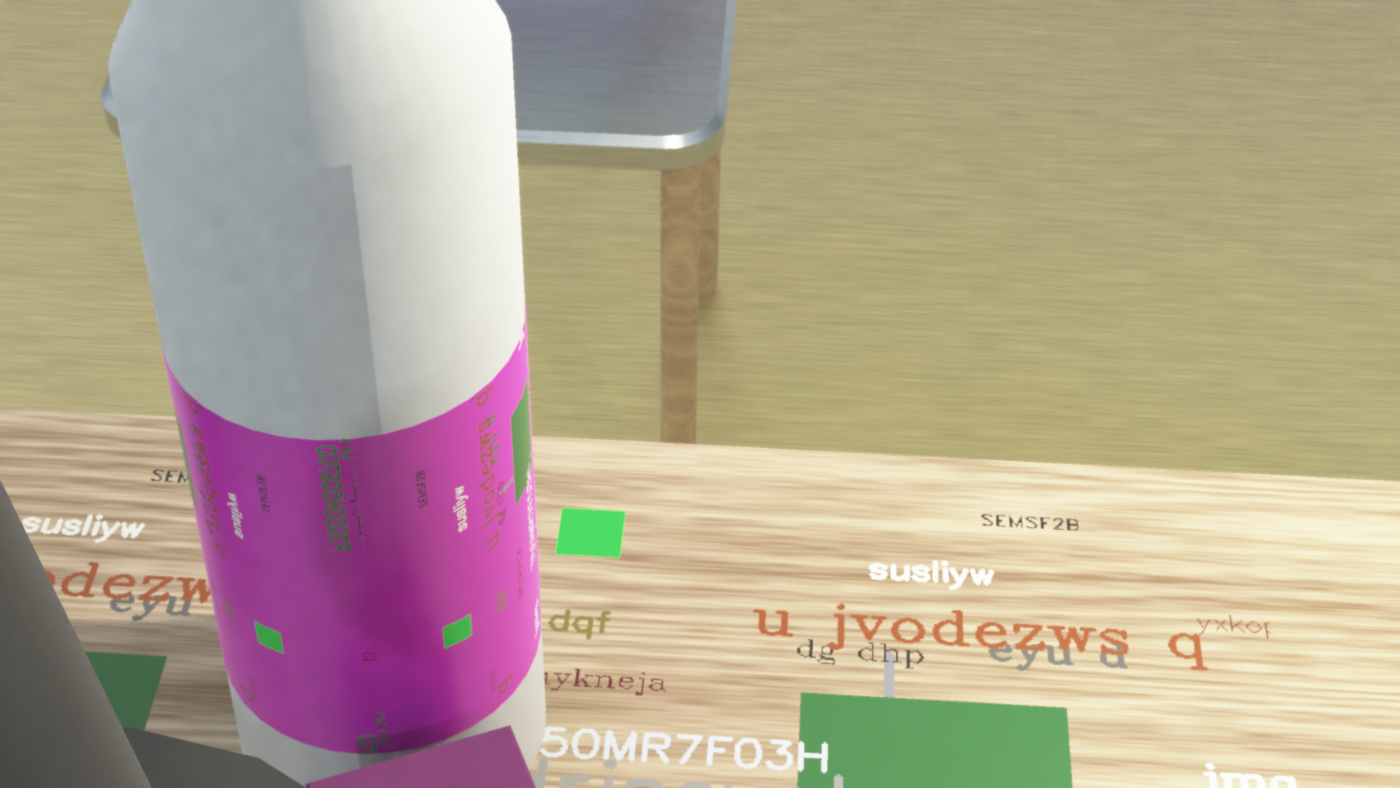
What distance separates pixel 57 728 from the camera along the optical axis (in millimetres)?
290

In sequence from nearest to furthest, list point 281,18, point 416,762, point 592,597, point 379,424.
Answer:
point 281,18 → point 379,424 → point 416,762 → point 592,597

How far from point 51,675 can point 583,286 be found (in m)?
1.864

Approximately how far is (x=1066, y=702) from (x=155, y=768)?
349mm

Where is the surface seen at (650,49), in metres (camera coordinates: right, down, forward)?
(-0.036, -0.248, 1.629)

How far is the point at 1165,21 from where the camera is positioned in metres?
2.493

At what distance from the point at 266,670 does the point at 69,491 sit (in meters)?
0.169

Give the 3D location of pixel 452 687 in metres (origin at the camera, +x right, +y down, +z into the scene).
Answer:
(-0.065, 0.076, 0.590)

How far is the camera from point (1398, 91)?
2.401 m

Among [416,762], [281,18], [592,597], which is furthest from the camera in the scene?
[592,597]

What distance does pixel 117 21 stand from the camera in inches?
97.10

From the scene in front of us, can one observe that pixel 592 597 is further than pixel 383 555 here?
Yes

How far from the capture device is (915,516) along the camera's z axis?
721mm

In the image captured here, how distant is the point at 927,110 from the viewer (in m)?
2.364

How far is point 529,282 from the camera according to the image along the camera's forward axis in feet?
7.056

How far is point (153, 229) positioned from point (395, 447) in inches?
2.93

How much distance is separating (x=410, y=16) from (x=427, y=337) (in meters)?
0.076

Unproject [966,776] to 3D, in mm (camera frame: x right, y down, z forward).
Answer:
(76, 109, 645)

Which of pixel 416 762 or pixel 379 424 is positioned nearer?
pixel 379 424

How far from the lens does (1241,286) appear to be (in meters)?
2.160

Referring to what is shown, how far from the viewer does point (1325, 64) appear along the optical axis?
243.6 cm

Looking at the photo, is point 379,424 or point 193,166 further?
point 379,424

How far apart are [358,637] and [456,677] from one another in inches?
1.33
